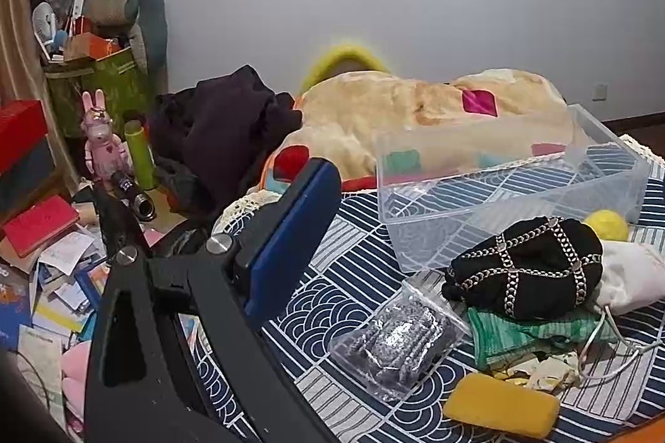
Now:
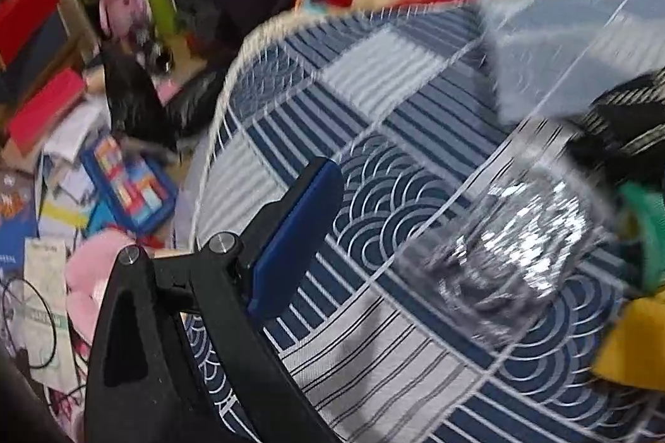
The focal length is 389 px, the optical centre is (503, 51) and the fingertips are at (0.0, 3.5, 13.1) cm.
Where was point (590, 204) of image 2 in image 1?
[447, 319]
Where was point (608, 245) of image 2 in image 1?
[466, 346]
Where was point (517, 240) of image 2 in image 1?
[399, 339]
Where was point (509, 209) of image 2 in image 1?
[395, 321]
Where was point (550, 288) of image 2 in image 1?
[418, 365]
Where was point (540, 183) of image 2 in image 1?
[416, 306]
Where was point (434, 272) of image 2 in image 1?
[351, 357]
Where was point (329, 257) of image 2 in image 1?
[291, 351]
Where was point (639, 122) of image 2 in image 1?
[474, 268]
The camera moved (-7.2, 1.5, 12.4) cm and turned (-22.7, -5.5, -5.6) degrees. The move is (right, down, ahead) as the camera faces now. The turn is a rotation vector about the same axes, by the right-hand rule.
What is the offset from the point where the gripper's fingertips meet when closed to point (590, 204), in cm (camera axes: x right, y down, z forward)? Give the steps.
Match in image 1: (447, 319)
Lens distortion: too large to triangulate
Depth by eye ≈ 19.7 cm
Right of the camera ≈ 4.7 cm
Down from the camera ≈ 8.3 cm
Offset = (right, down, depth) − fingertips = (4.7, 8.3, 19.7) − (0.0, 3.5, 13.1) = (4.7, 4.8, 6.6) cm
Would the fingertips close on that exact spot? no
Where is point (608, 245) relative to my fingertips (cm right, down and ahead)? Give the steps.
Match in image 1: (466, 346)
Lens distortion: too large to triangulate
Depth by eye ≈ 17.8 cm
Right of the camera ≈ 5.4 cm
Down from the camera ≈ 10.1 cm
Offset = (right, down, depth) − fingertips = (5.4, 10.1, 17.8) − (0.0, 3.5, 13.1) = (5.4, 6.6, 4.7) cm
Would the fingertips close on that exact spot? no
